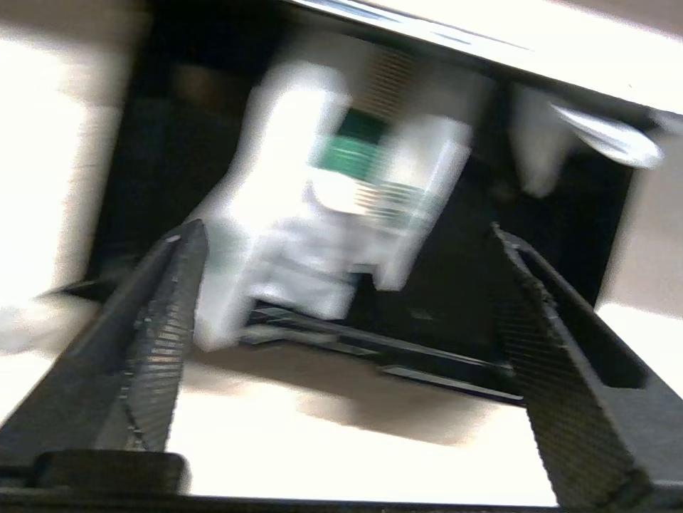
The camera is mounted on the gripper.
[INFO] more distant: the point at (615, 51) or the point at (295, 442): The point at (295, 442).
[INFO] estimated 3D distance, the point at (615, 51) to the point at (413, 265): 11.2 centimeters.
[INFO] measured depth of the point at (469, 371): 21.9 centimeters.
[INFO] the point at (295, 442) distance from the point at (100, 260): 12.9 centimeters.
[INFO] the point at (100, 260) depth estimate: 21.0 centimeters.
